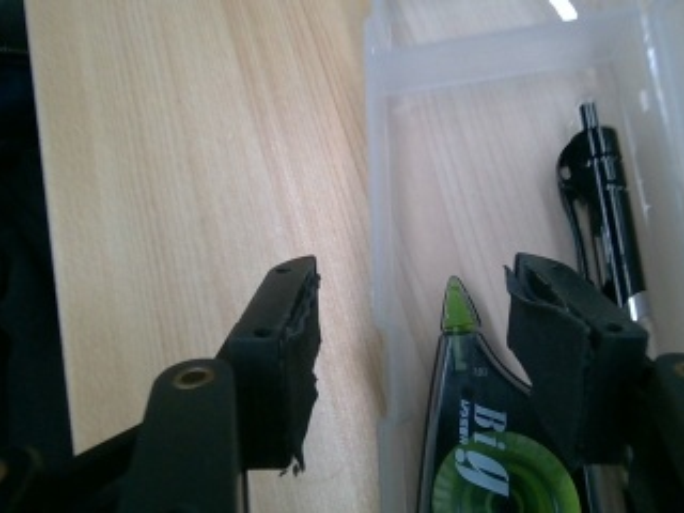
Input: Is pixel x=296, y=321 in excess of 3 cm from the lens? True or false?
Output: true
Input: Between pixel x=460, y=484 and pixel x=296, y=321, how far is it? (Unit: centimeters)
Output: about 5.6 cm
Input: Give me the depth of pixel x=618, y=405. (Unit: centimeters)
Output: about 6.7 cm
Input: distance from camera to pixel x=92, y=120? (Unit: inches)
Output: about 6.9 in
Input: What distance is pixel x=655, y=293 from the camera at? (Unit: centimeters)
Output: about 11.1 cm
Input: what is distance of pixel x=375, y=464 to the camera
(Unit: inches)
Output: about 4.7 in
